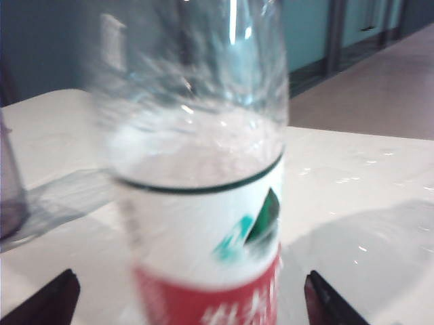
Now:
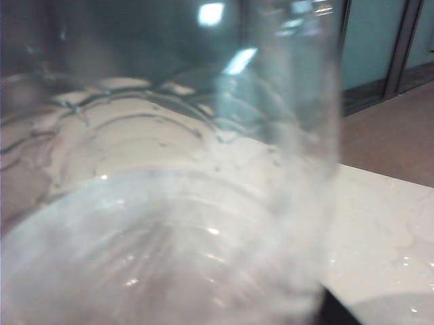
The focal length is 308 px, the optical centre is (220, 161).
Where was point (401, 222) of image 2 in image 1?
[283, 153]
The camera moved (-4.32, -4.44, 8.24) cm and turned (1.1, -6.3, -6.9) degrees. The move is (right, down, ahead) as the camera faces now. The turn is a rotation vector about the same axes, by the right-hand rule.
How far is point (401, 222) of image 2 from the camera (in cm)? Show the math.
In image 1: (283, 153)
Lens distortion: small
With the camera's turn undone = (283, 153) rotated by (-1.1, 6.3, 6.9) degrees = (319, 169)
Shift in x = 319 - 401 = -82 px
Pixels from centre = 319 - 220 = 99 px
Depth = (focal length · move right - pixels from centre · move ahead) / shift = (308 · (-4.32) - 99 · 8.24) / (-82) = (-1330.56 - 815.76) / (-82) = -2146.32 / (-82) = 26.2 cm
